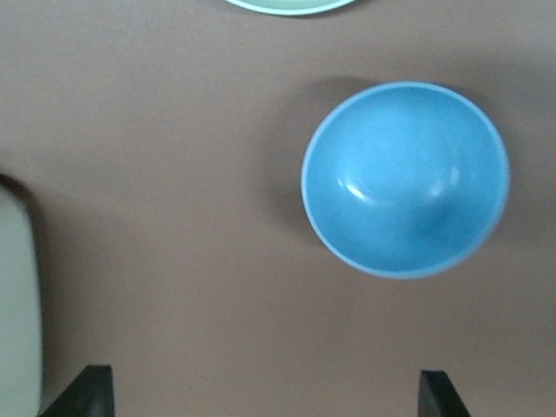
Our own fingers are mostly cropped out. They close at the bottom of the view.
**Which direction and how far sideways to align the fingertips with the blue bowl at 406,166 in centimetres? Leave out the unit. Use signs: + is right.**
9.0

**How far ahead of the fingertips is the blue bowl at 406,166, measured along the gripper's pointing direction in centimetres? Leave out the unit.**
23.0

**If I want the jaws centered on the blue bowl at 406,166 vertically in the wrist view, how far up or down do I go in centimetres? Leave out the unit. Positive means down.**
-6.9

